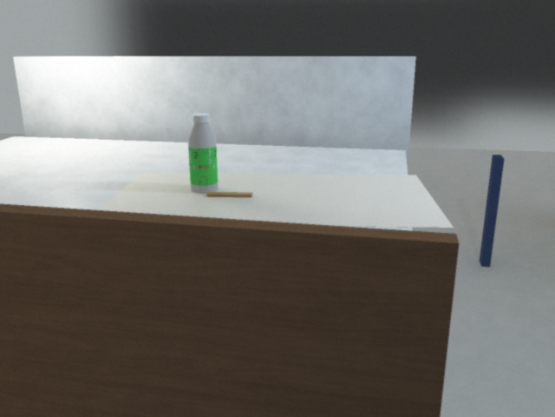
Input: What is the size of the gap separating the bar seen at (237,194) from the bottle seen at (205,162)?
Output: 0.8 cm
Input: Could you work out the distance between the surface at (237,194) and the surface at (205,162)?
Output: 8.4 cm
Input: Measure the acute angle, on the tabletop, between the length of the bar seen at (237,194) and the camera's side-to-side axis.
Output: 4 degrees
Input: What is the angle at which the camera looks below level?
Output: 19 degrees
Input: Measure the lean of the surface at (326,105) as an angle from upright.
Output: 0 degrees
